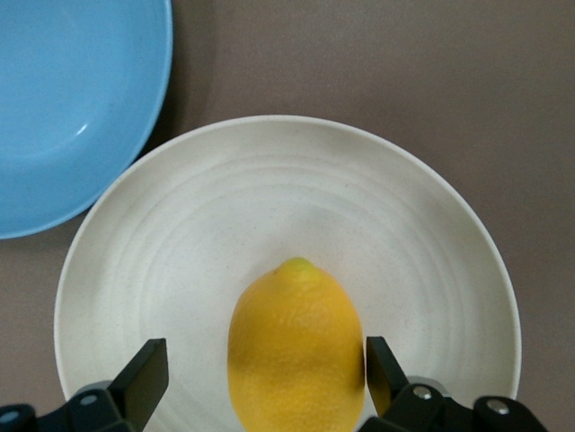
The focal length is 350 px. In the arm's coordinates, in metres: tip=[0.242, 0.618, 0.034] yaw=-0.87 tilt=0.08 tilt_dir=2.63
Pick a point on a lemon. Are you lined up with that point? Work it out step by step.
Lemon: pixel (296, 346)
Where the gripper would land: (266, 344)
Error right in the image ≈ 0.015 m
Error up in the image ≈ 0.013 m
Image right, in the arm's axes = (cos(yaw), sin(yaw)) = (cos(-0.87), sin(-0.87)) = (0.645, -0.764)
Image up, in the arm's axes = (-sin(yaw), cos(yaw)) = (0.764, 0.645)
Move = error right × image right + error up × image up = 0.015 × (0.645, -0.764) + 0.013 × (0.764, 0.645) = (0.020, -0.003) m
New position = tip + move = (0.242, 0.618) + (0.020, -0.003) = (0.262, 0.615) m
Length of the move = √(0.020² + (-0.003)²) = 0.02022 m
Lined up (within 0.02 m)? 0.02022 ≥ 0.02, so no
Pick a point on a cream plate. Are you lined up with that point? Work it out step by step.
Cream plate: pixel (431, 234)
Where the gripper would land: (266, 344)
Error right in the image ≈ 0.078 m
Error up in the image ≈ 0.049 m
Image right, in the arm's axes = (cos(yaw), sin(yaw)) = (cos(-0.87), sin(-0.87)) = (0.645, -0.764)
Image up, in the arm's axes = (-sin(yaw), cos(yaw)) = (0.764, 0.645)
Move = error right × image right + error up × image up = 0.078 × (0.645, -0.764) + 0.049 × (0.764, 0.645) = (0.088, -0.028) m
New position = tip + move = (0.242, 0.618) + (0.088, -0.028) = (0.330, 0.590) m
Length of the move = √(0.088² + (-0.028)²) = 0.092 m
Lined up (within 0.02 m)? 0.092 ≥ 0.02, so no
